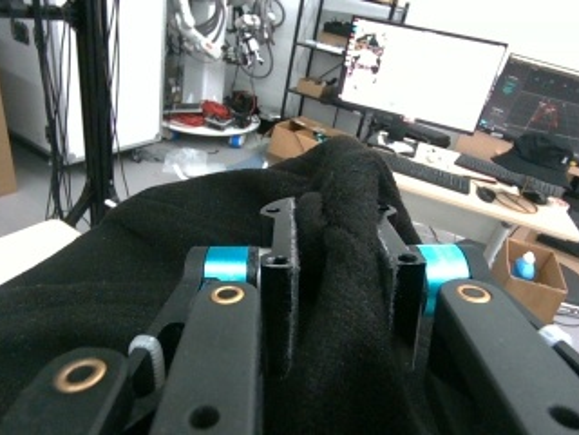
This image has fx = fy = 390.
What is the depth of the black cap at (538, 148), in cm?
149.3
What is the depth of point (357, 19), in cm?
170.4
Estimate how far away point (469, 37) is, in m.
1.555
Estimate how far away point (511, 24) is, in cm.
269.8
